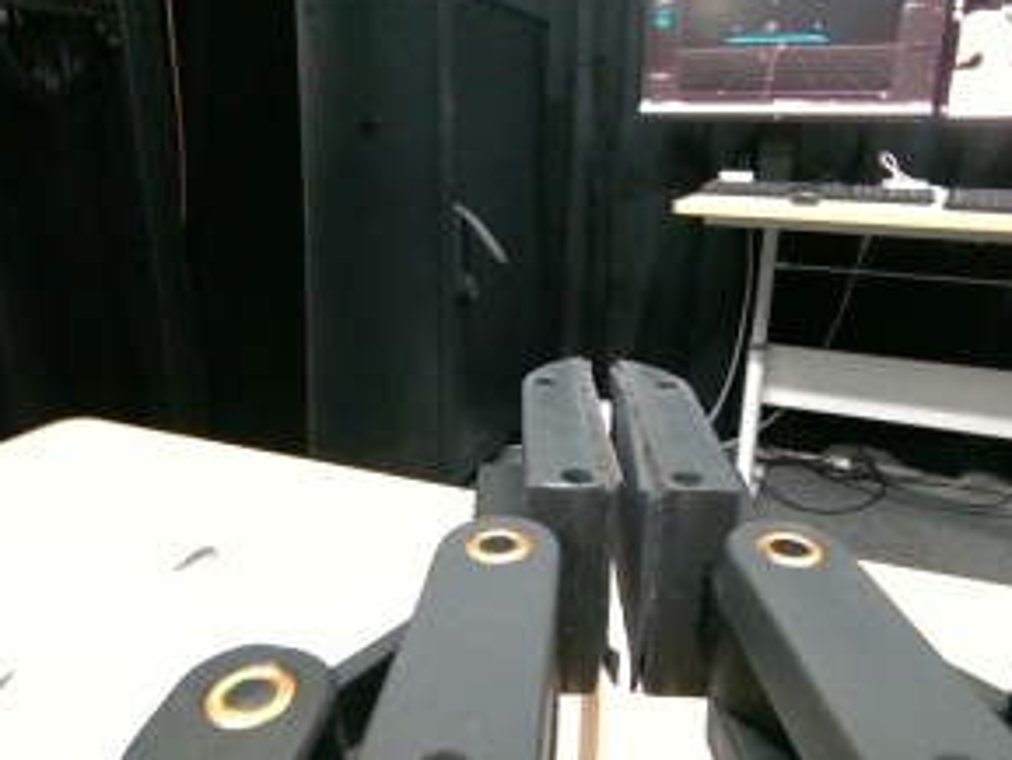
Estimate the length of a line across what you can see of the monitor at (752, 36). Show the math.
True size ≈ 58.6 cm
Edge pixels: (646, 36), (943, 36)
Apparent size = 943 − 646 = 297 px
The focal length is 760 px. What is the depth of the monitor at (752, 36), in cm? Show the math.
Depth = focal length × true size / apparent size = 760 × 58.6 / 297 = 150.0 cm
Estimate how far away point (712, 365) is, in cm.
202.3
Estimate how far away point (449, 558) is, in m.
0.069
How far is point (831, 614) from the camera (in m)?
0.062
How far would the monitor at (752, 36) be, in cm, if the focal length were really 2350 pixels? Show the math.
Depth = focal length × true size / apparent size = 2350 × 58.6 / 297 = 463.7 cm
